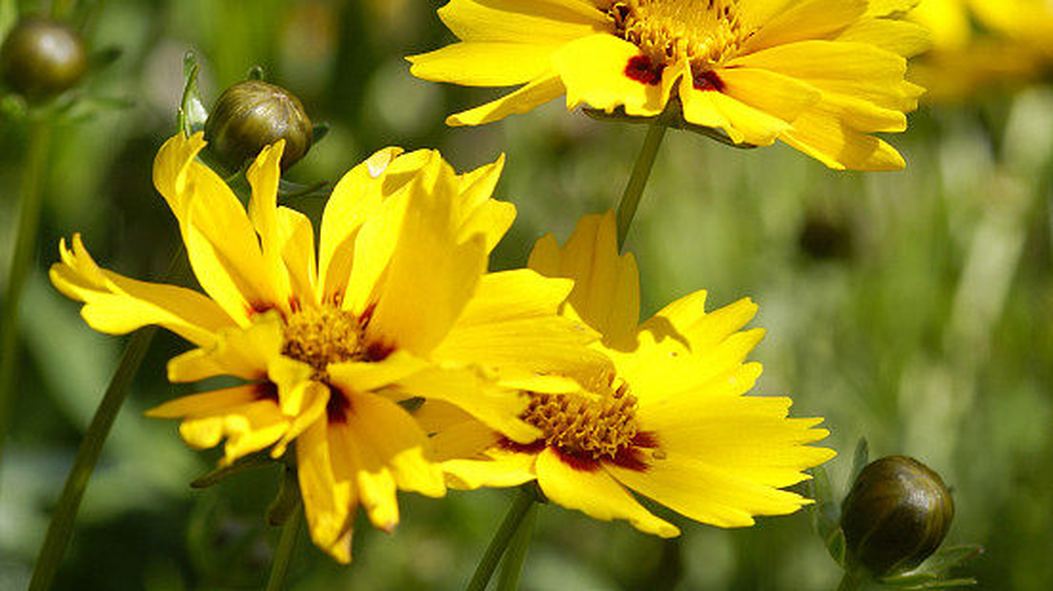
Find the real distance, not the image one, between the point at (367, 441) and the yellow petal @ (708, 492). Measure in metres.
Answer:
0.034
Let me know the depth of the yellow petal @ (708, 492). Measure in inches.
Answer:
9.2
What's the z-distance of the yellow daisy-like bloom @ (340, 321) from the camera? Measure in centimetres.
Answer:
22.7
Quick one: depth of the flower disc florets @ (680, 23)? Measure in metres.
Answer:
0.250
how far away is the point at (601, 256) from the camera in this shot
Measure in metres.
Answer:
0.240
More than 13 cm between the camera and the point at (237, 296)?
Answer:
Yes.
